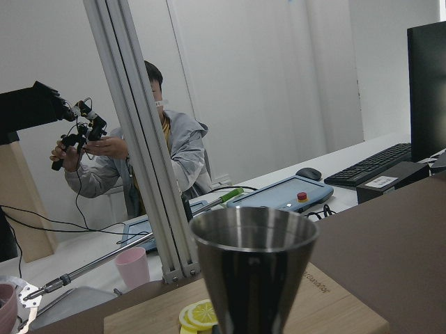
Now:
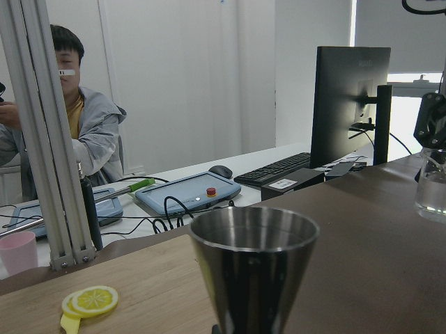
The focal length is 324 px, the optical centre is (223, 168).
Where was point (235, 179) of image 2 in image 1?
[325, 181]
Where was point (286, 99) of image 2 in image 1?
[370, 88]
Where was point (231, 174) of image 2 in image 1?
[319, 175]
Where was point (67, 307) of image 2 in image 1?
[184, 320]
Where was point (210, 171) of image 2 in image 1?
[297, 175]
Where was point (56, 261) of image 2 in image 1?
[168, 276]
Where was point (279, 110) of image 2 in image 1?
[363, 101]
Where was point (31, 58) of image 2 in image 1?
[131, 94]
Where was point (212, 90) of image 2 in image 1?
[289, 91]
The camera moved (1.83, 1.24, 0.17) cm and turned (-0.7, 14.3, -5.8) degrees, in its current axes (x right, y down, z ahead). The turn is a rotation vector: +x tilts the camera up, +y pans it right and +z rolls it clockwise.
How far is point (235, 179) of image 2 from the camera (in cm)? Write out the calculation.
In image 1: (325, 181)
Lens distortion: small
Corrected for the turn = (325, 181) rotated by (0.7, -14.3, 5.8) degrees = (240, 182)
Parallax in x = 240 − 235 = 5 px, too small to triangulate
Depth ≈ 119.3 cm
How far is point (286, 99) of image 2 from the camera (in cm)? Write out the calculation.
In image 1: (370, 88)
Lens distortion: small
Corrected for the turn = (370, 88) rotated by (0.7, -14.3, 5.8) degrees = (288, 100)
Parallax in x = 288 − 286 = 2 px, too small to triangulate
Depth ≈ 236.7 cm
